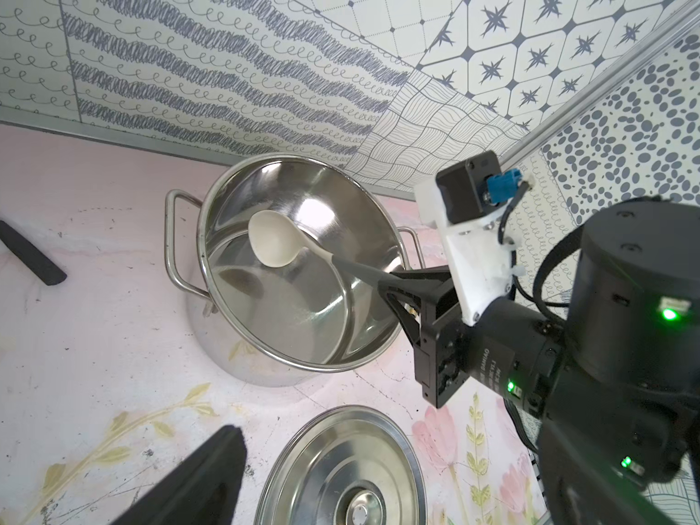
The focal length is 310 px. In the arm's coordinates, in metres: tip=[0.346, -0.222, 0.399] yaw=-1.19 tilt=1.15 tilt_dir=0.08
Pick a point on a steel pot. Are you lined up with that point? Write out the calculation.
Steel pot: at (291, 322)
Spot straight below the gripper: (209, 474)
Error right in the picture: about 0.060 m
Error up in the picture: about 0.189 m
Picture right, in the arm's axes = (cos(yaw), sin(yaw)) = (cos(-1.19), sin(-1.19)) = (0.372, -0.928)
Picture up, in the arm's axes = (-sin(yaw), cos(yaw)) = (0.928, 0.372)
Move = error right * picture right + error up * picture up = 0.060 * (0.372, -0.928) + 0.189 * (0.928, 0.372) = (0.198, 0.015) m
Target = tip + move = (0.346, -0.222) + (0.198, 0.015) = (0.544, -0.207) m
Distance to move = sqrt(0.198^2 + 0.015^2) = 0.199 m
Lined up (within 0.02 m)? 0.199 >= 0.02, so no
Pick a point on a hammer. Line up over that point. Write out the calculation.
Hammer: at (47, 271)
Spot straight below the gripper: (209, 474)
Error right in the picture: about -0.215 m
Error up in the picture: about 0.173 m
Picture right, in the arm's axes = (cos(yaw), sin(yaw)) = (cos(-1.19), sin(-1.19)) = (0.372, -0.928)
Picture up, in the arm's axes = (-sin(yaw), cos(yaw)) = (0.928, 0.372)
Move = error right * picture right + error up * picture up = -0.215 * (0.372, -0.928) + 0.173 * (0.928, 0.372) = (0.081, 0.264) m
Target = tip + move = (0.346, -0.222) + (0.081, 0.264) = (0.427, 0.042) m
Distance to move = sqrt(0.081^2 + 0.264^2) = 0.276 m
Lined up before the move (within 0.02 m)? 0.276 >= 0.02, so no
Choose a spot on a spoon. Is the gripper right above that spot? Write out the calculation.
Spoon: at (278, 241)
Spot straight below the gripper: (209, 474)
Error right in the picture: about 0.000 m
Error up in the picture: about 0.255 m
Picture right, in the arm's axes = (cos(yaw), sin(yaw)) = (cos(-1.19), sin(-1.19)) = (0.372, -0.928)
Picture up, in the arm's axes = (-sin(yaw), cos(yaw)) = (0.928, 0.372)
Move = error right * picture right + error up * picture up = 0.000 * (0.372, -0.928) + 0.255 * (0.928, 0.372) = (0.237, 0.095) m
Target = tip + move = (0.346, -0.222) + (0.237, 0.095) = (0.583, -0.127) m
Distance to move = sqrt(0.237^2 + 0.095^2) = 0.255 m
Lined up (within 0.02 m)? 0.255 >= 0.02, so no
